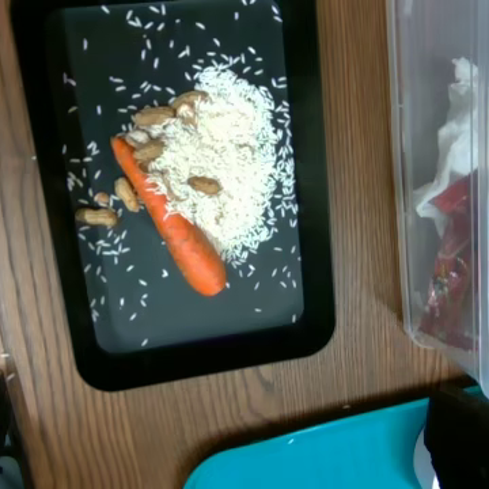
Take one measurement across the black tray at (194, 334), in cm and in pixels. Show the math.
Physical size ≈ 20.5 cm
Edge pixels: (45, 197), (325, 178)
Apparent size = √((325 − 45)² + (197 − 178)²) = 281 px
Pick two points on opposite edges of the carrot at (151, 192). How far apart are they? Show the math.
Physical size ≈ 13.0 cm
Edge pixels: (115, 137), (219, 293)
Apparent size = √((219 − 115)² + (293 − 137)²) = 187 px
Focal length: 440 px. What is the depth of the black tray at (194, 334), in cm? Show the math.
Depth = focal length × physical size / apparent size = 440 × 20.5 / 281 = 32.1 cm
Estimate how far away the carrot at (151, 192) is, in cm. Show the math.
Depth = focal length × physical size / apparent size = 440 × 13.0 / 187 = 30.6 cm
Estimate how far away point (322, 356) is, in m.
0.369
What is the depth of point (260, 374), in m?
0.362
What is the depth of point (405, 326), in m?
0.373
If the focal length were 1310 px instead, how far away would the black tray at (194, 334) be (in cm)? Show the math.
Depth = focal length × physical size / apparent size = 1310 × 20.5 / 281 = 95.6 cm
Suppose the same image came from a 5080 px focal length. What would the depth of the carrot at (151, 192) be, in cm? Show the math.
Depth = focal length × physical size / apparent size = 5080 × 13.0 / 187 = 353.2 cm
